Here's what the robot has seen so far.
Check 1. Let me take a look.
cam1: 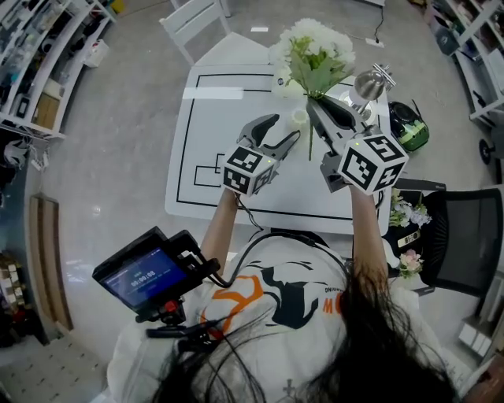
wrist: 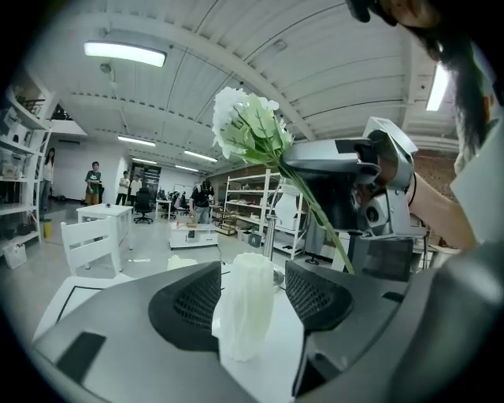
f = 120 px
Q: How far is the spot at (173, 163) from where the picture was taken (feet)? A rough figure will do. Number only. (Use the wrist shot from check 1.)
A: 15
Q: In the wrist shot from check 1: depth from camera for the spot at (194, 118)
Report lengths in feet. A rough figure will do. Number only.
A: 7
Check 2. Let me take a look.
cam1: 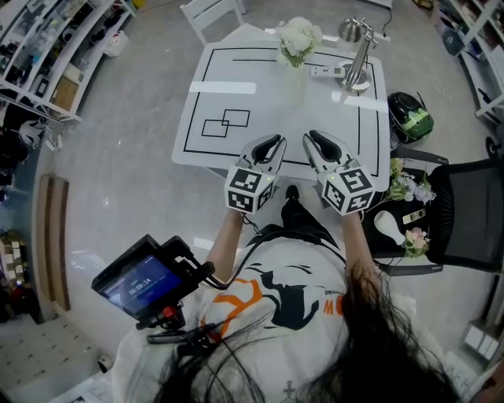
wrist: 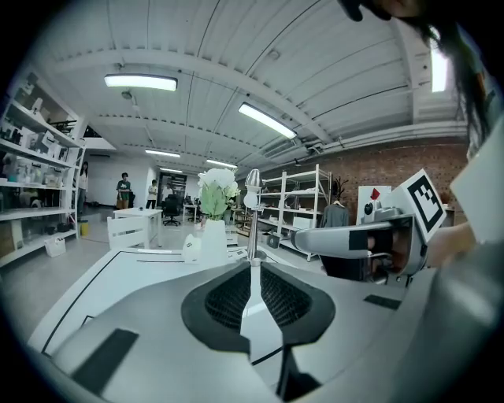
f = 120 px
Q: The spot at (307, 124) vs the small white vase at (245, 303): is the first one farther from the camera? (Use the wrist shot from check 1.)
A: yep
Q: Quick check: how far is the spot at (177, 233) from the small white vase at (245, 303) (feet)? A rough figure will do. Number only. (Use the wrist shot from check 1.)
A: 8
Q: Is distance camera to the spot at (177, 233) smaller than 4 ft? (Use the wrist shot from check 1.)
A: nope
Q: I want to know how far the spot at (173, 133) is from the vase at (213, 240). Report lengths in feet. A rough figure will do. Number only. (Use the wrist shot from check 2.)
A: 12
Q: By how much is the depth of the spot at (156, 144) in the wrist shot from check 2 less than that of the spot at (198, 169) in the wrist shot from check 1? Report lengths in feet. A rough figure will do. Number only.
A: 5
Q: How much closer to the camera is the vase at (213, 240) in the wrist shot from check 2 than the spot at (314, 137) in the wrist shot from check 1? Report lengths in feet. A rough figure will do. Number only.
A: 7
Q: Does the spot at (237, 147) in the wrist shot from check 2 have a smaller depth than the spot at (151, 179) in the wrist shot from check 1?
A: yep
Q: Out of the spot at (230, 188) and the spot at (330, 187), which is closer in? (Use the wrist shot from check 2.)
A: spot at (230, 188)
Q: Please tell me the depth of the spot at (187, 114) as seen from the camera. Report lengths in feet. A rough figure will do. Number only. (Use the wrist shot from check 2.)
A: 7
